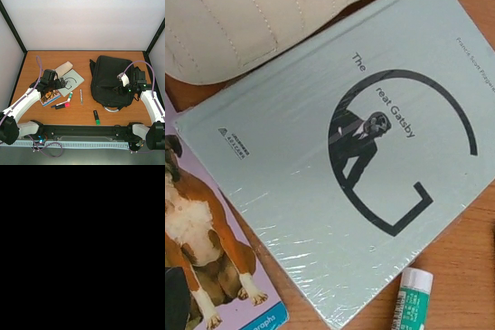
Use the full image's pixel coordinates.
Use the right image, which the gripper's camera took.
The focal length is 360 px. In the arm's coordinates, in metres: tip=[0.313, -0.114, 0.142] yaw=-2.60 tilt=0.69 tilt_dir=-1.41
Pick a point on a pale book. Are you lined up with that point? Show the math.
Pale book: at (368, 151)
Going straight down, the gripper lands at: (291, 260)
Offset right in the image ≈ 0.045 m
Offset up in the image ≈ 0.065 m
Image right, in the arm's axes = (cos(yaw), sin(yaw)) = (cos(-2.60), sin(-2.60)) = (-0.857, -0.516)
Image up, in the arm's axes = (-sin(yaw), cos(yaw)) = (0.516, -0.857)
Move = offset right · image right + offset up · image up = 0.045 · (-0.857, -0.516) + 0.065 · (0.516, -0.857) = (-0.005, -0.079) m
Goal = tip + move = (0.313, -0.114) + (-0.005, -0.079) = (0.308, -0.193) m
Distance to move = √((-0.005)² + (-0.079)²) = 0.079 m
Lined up (within 0.02 m)? 0.079 ≥ 0.02, so no
